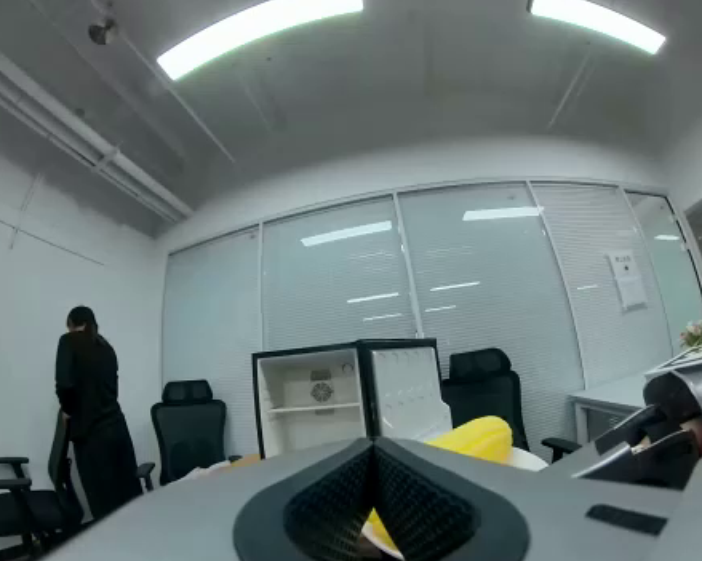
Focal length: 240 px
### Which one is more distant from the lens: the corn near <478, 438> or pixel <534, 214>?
Pixel <534, 214>

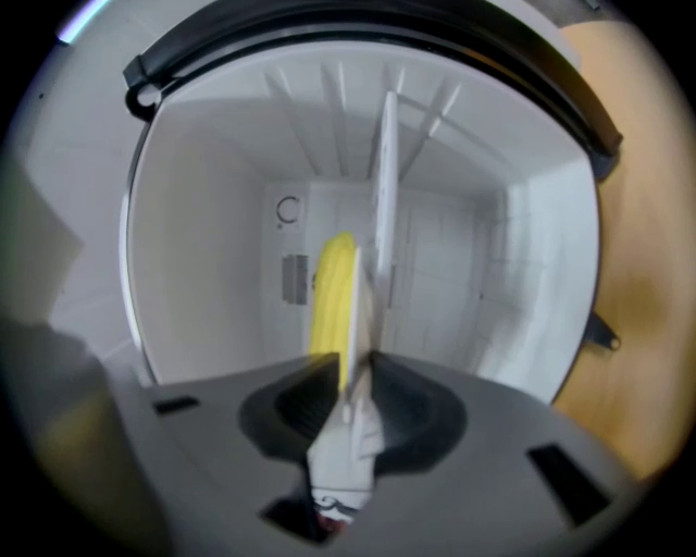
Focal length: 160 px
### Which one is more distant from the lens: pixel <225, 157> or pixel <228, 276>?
Pixel <228, 276>

